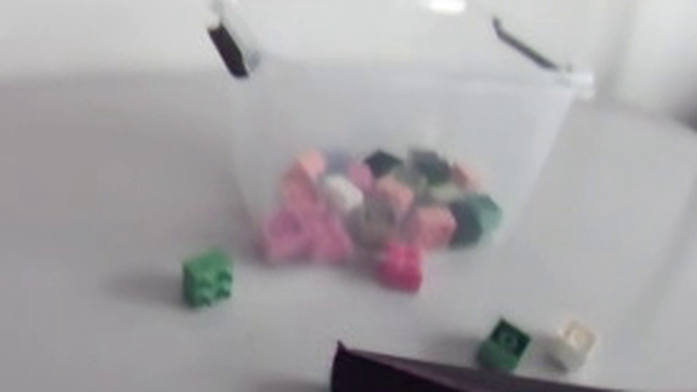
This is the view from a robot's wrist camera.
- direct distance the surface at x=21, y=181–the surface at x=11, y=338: 20.5 cm
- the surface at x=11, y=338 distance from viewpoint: 32.4 cm
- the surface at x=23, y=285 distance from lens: 36.5 cm
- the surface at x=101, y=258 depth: 40.8 cm
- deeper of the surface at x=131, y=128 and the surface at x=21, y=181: The surface at x=131, y=128
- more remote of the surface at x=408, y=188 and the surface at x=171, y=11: The surface at x=171, y=11
